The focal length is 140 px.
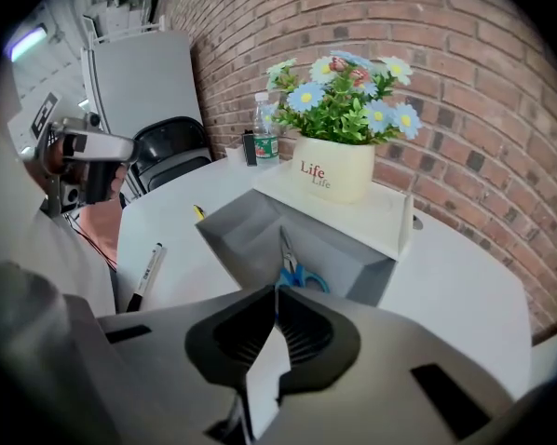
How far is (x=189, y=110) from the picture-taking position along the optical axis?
58.3cm

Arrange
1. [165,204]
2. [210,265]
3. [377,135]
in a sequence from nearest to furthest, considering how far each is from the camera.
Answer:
[377,135]
[210,265]
[165,204]

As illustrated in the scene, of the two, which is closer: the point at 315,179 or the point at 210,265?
the point at 315,179

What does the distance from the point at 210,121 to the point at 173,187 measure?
24.28 inches

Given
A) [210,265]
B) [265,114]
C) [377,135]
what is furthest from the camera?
[210,265]

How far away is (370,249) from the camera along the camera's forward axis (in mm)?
152

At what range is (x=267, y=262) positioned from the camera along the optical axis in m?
0.202

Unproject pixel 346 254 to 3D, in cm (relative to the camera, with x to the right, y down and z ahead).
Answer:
(10.1, 4.8, 19.3)

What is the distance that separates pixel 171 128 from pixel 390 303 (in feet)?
3.259

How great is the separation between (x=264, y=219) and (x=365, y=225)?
17.3 cm

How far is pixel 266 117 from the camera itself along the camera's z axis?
0.157m

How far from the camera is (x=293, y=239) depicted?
0.228m

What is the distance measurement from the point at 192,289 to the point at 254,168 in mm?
432

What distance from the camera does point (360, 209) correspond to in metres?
0.174

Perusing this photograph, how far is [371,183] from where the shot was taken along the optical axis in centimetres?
21.9

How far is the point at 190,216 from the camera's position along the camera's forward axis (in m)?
0.307

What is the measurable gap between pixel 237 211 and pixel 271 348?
20.7 cm

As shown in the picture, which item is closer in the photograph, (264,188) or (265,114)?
(265,114)

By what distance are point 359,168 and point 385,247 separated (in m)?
0.097

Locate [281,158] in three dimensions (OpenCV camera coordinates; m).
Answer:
(0.013, -0.259, 0.539)

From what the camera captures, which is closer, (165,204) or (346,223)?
(346,223)

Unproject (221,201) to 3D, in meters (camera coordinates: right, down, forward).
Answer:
(-0.145, -0.053, 0.340)

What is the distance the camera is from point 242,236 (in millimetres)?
240
